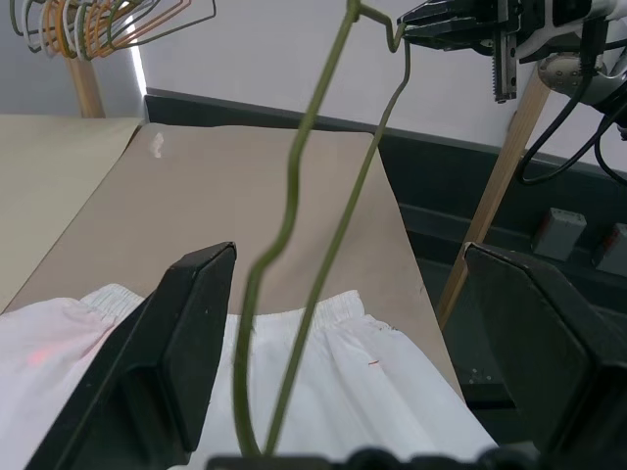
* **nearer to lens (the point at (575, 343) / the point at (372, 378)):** the point at (575, 343)
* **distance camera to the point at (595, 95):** 0.345 m
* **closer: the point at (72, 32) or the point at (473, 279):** the point at (473, 279)
